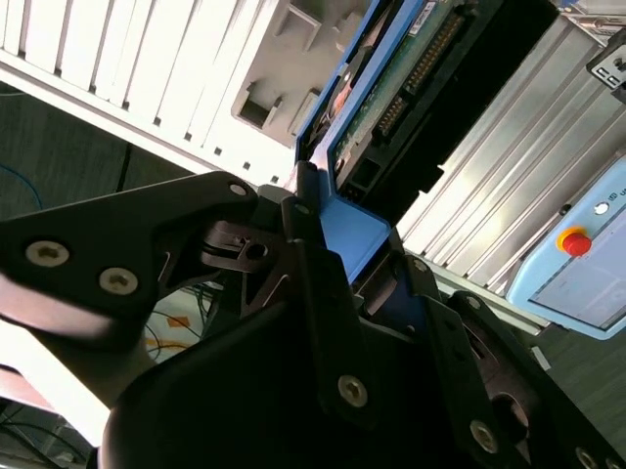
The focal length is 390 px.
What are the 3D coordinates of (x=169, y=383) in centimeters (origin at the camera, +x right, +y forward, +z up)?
(-2.2, 6.0, -2.4)

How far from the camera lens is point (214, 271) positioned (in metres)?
0.109

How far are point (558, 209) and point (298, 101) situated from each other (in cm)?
37.7

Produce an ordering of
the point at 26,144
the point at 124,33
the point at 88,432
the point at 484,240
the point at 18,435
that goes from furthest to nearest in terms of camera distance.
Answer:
the point at 26,144 > the point at 18,435 > the point at 484,240 > the point at 124,33 > the point at 88,432

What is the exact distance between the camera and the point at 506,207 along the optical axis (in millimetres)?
518

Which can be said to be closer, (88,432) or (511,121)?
(88,432)

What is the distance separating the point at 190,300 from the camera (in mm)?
1466

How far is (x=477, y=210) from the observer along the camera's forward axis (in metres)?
0.521

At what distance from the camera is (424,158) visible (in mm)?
125

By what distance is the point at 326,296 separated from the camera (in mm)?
85

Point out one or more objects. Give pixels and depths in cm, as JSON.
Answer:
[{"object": "blue bracket", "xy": [357, 230], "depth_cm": 13.3}, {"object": "green circuit board", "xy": [406, 73], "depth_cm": 11.9}, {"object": "red button", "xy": [574, 241], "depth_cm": 47.2}]

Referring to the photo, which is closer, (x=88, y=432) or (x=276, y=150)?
(x=88, y=432)

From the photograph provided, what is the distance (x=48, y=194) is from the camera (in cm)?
144.0

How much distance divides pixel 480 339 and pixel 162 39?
0.449 m

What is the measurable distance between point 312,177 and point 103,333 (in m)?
0.100

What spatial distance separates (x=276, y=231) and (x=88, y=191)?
1.558m

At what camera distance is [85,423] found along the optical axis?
0.067 m

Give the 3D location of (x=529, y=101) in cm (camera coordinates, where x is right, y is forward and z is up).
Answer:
(25.4, 44.8, 15.4)
